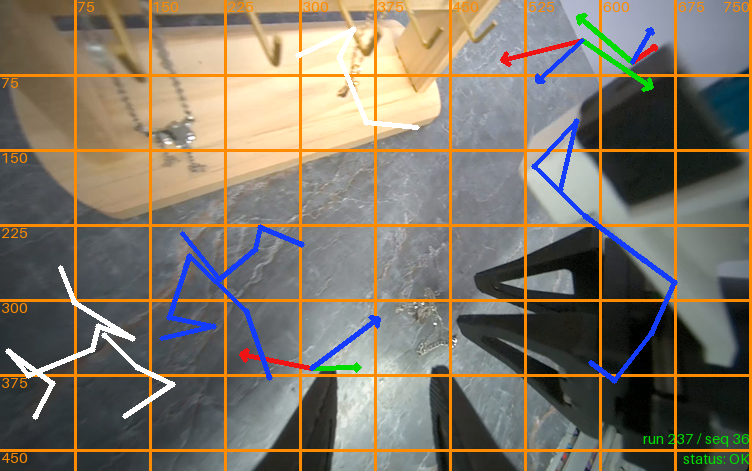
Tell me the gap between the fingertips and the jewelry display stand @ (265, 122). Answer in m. 0.151
